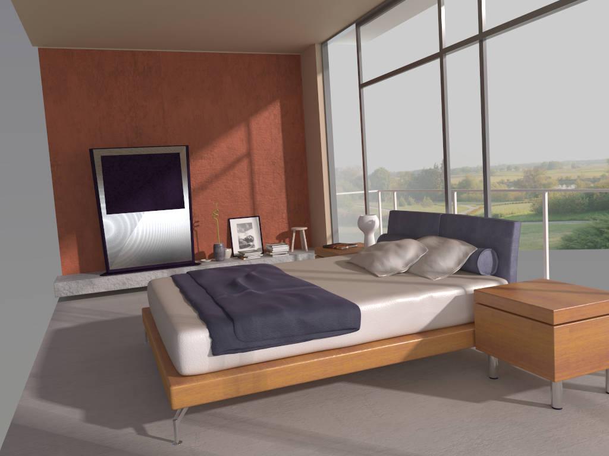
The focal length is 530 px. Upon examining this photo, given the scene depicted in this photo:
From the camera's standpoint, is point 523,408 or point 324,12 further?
point 324,12

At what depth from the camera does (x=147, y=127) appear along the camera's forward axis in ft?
23.2

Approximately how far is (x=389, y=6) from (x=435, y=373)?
399 centimetres

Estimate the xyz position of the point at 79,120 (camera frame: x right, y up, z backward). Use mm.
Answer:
(-2889, 1378, -6769)

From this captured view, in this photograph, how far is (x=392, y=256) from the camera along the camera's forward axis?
402 centimetres

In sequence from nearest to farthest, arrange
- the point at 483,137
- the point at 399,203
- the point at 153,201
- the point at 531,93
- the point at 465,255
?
the point at 465,255 → the point at 483,137 → the point at 153,201 → the point at 531,93 → the point at 399,203

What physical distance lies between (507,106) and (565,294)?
2106cm

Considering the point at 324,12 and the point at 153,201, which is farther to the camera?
the point at 153,201

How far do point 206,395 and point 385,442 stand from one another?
0.94m

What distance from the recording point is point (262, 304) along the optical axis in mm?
3089

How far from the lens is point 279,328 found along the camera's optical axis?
2.91m

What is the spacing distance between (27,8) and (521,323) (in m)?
5.27

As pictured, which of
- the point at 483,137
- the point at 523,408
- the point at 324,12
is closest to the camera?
the point at 523,408

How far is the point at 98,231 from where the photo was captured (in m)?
6.94

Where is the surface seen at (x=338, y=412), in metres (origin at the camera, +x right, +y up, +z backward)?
(0.19, -1.04, -2.96)

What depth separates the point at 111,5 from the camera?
5.26 meters

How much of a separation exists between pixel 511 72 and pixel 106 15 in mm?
20021

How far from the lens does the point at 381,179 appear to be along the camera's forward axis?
24.1 m

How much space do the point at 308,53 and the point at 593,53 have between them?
18.2 meters

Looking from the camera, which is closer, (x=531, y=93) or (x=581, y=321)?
(x=581, y=321)

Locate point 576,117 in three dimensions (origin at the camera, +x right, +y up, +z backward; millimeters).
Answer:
(11014, 4490, -21349)

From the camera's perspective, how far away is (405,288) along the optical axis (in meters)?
3.44

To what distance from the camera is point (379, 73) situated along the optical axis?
23617 millimetres
